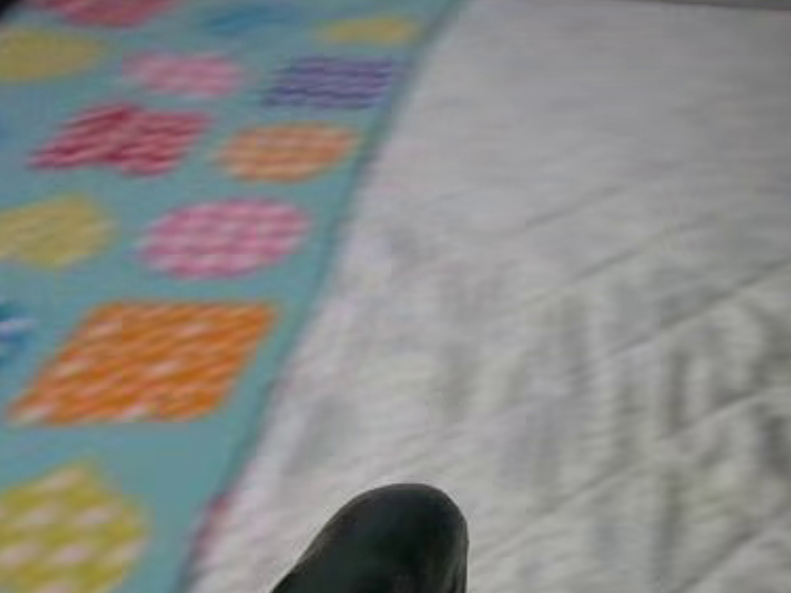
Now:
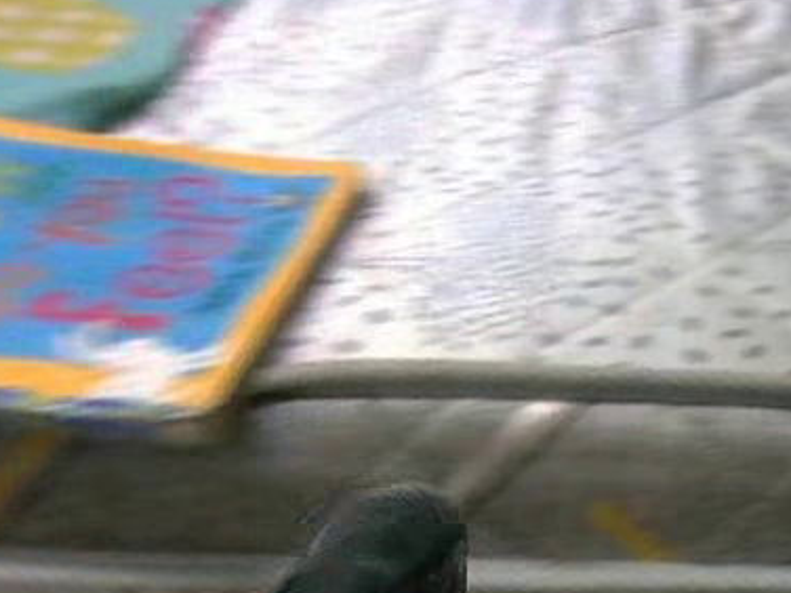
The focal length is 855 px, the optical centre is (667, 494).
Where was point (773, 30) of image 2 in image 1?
[744, 469]
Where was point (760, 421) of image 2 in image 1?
out of view
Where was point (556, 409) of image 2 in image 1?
out of view
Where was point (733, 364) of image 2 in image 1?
out of view
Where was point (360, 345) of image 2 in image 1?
out of view
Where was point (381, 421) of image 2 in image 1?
out of view
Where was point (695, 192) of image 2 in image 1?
out of view
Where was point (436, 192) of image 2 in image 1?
out of view
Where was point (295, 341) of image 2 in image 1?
out of view
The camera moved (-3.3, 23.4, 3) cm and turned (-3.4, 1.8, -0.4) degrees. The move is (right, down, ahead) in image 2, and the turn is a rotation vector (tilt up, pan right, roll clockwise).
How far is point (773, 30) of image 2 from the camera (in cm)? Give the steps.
In image 1: (744, 469)
Lens distortion: small
Without the rotation = (744, 469) rotated by (3.4, -1.8, 0.4) degrees = (718, 419)
Shift in y = 419 − 30 = 389 px
Pixels from centre = 419 − 494 = -75 px
Depth = (focal length × move down − pixels from centre × move ahead) / shift = (855 × 23.4 − (-75) × 3) / 389 = (20007 − (-225)) / 389 = 20232 / 389 = 52.0 cm
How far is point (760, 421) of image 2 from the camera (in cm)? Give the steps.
In image 1: out of view, so can't triangulate
Estimated depth ≈ 29.2 cm
